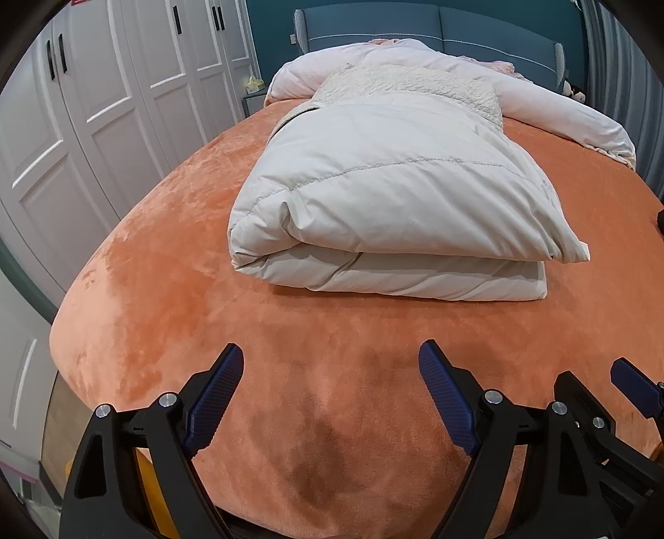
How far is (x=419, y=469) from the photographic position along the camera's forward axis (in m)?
0.113

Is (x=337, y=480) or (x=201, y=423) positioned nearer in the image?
(x=201, y=423)

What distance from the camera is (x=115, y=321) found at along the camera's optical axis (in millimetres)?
200

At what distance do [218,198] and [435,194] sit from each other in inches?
12.65

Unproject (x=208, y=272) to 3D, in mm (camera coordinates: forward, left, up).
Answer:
(236, 125, 5)

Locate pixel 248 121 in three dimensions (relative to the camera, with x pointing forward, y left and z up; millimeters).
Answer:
(666, 267, 490)

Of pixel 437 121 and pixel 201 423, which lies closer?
pixel 201 423

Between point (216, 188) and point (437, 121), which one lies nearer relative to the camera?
point (437, 121)

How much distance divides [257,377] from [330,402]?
2.12 inches

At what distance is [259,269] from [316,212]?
0.202 ft

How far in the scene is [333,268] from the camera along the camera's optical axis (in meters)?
0.170

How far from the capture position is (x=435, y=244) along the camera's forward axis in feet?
0.422

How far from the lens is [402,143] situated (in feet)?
0.405

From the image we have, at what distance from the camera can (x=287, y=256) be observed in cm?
16.5

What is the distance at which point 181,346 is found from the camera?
180mm

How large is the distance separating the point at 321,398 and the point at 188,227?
0.277 metres

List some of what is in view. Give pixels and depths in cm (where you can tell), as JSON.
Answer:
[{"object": "bed", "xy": [137, 231], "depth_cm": 31.5}, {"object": "folded coat", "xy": [385, 199], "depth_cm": 12.1}, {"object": "wardrobe", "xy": [83, 103]}]

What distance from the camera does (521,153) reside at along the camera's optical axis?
159 mm
